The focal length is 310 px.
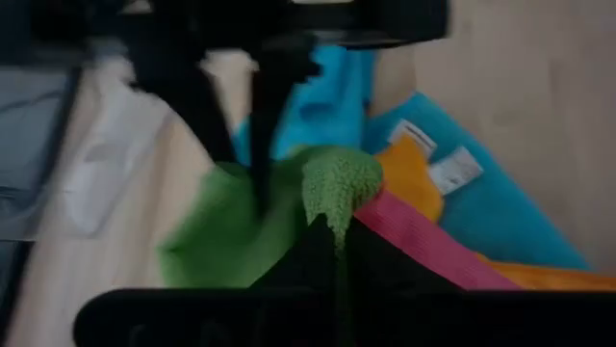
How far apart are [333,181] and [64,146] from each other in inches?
23.87

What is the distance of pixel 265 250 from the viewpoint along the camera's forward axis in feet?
0.481

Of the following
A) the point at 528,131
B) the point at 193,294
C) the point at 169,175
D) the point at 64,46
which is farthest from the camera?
the point at 169,175

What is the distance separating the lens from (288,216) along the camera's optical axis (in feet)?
0.495

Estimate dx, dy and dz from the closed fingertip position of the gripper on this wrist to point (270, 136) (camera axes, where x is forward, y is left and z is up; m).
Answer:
(0.030, 0.028, 0.037)

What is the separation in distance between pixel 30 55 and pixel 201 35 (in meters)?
0.055

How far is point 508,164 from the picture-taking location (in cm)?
22.0

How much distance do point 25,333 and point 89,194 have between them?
0.677ft

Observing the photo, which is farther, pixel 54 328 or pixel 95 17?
pixel 54 328

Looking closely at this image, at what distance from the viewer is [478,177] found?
207 mm

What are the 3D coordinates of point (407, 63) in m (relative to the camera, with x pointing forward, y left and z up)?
(0.279, -0.087, 0.101)

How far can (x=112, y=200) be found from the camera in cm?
42.4

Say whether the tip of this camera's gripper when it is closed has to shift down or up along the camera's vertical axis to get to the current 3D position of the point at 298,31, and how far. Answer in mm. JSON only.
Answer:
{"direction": "up", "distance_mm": 79}

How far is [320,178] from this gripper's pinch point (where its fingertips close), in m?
0.020

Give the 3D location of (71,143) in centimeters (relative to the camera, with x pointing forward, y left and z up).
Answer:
(52.5, 40.7, 5.6)

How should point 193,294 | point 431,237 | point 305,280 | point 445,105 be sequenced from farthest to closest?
point 445,105 → point 431,237 → point 305,280 → point 193,294

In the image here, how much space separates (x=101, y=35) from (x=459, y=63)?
0.249m

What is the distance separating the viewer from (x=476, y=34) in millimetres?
257

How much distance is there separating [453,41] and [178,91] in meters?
0.241

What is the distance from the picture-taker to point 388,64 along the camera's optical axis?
287mm

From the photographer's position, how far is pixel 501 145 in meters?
0.226

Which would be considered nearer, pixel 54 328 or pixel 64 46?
pixel 64 46

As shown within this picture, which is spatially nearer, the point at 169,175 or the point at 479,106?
the point at 479,106

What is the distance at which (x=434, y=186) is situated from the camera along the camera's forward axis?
0.710 feet

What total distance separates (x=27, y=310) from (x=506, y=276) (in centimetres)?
60.0

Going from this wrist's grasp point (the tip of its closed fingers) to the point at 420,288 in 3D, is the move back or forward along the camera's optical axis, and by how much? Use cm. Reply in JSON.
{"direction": "back", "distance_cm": 5.1}

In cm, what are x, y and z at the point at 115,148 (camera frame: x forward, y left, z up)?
(45.7, 28.9, 4.0)
